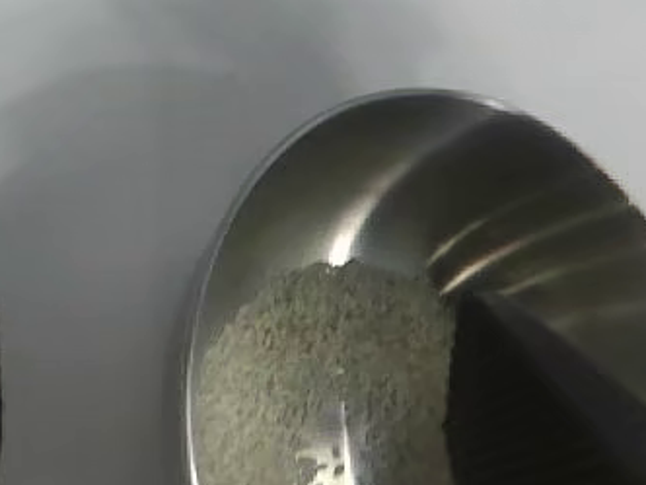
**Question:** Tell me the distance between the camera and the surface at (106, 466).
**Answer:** 0.355 metres

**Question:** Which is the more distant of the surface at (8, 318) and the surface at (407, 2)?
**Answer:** The surface at (407, 2)

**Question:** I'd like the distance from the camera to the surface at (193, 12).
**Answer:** 0.426 metres

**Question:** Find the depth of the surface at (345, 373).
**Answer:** 0.390 metres

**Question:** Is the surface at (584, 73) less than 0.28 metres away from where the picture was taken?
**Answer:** No

